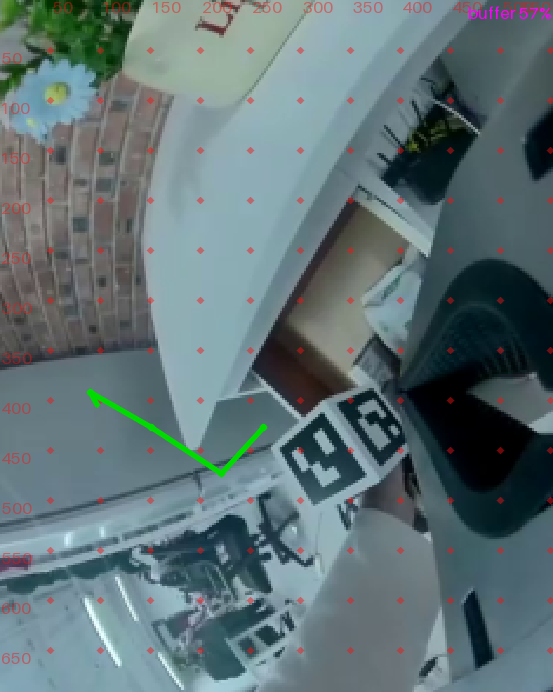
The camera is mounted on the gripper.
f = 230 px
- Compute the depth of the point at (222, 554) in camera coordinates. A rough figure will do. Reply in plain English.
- Somewhere near 115 cm.
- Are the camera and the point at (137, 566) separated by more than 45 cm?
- yes
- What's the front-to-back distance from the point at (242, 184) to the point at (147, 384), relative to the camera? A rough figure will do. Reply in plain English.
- The point at (147, 384) is farther by 57 cm.
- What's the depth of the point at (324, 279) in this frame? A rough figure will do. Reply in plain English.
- Around 36 cm.
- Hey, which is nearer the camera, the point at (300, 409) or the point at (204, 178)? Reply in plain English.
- The point at (204, 178) is the nearer one.
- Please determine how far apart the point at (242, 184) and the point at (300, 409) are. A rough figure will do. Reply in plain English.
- The distance is about 31 cm.
